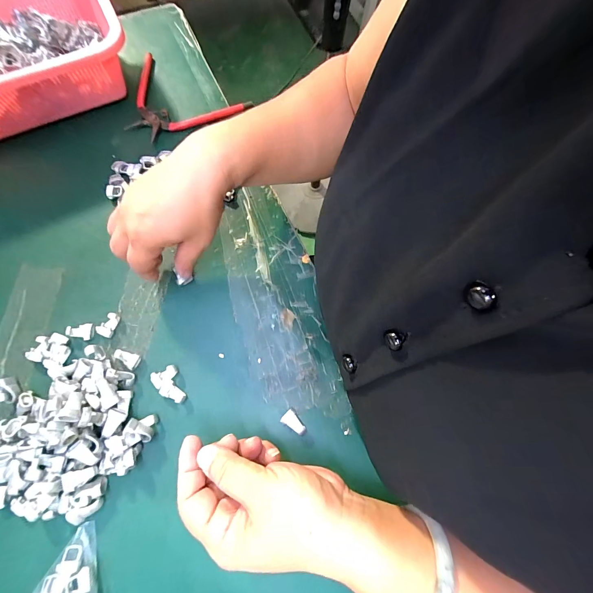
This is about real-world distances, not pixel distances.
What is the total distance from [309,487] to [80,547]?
0.652 ft

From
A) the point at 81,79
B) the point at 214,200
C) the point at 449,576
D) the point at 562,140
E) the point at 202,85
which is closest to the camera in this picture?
the point at 562,140

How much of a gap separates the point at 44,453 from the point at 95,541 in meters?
0.08

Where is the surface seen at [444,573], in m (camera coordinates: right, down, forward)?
(0.085, 0.159, 0.173)

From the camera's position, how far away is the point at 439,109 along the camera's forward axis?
142mm

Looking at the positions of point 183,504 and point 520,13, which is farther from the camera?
point 183,504

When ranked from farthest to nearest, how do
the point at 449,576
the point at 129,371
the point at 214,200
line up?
the point at 129,371 > the point at 214,200 > the point at 449,576

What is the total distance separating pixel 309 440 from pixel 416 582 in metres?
0.11

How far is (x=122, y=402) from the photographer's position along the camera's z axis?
0.862ft

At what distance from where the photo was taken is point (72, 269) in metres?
0.31

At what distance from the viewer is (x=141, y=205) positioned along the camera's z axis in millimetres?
230

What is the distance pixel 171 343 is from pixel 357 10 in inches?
80.33

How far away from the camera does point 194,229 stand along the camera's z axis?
24.0cm

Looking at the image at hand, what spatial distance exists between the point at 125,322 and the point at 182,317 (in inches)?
2.19

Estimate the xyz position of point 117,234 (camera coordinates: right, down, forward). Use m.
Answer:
(-0.145, -0.050, 0.244)

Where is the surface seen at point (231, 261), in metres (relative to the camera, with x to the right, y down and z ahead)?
(-0.069, -0.037, 0.319)

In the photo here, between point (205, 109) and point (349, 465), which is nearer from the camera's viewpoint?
point (349, 465)

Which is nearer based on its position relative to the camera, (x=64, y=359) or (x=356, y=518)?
(x=356, y=518)

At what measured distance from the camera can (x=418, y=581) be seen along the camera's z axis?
172mm

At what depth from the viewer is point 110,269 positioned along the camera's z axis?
310mm

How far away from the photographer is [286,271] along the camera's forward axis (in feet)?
1.03

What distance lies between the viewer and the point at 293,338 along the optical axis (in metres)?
0.29

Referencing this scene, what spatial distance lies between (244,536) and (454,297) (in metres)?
0.17
